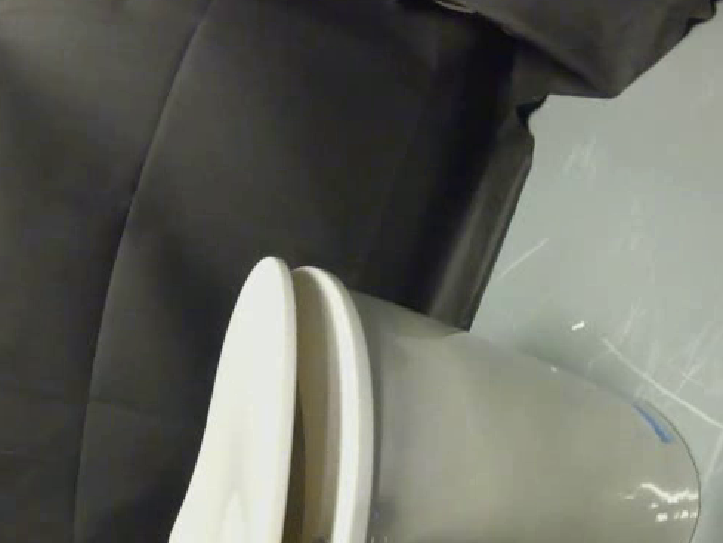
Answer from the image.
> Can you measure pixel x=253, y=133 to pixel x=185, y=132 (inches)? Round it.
I'd say 4 in.
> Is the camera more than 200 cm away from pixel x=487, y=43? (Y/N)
N
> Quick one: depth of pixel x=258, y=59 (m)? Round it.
The camera is 0.67 m from pixel x=258, y=59.
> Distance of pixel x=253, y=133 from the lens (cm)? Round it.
Roughly 68 cm.
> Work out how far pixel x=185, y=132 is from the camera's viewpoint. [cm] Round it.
It's roughly 65 cm from the lens.
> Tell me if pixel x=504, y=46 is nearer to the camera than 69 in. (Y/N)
Y
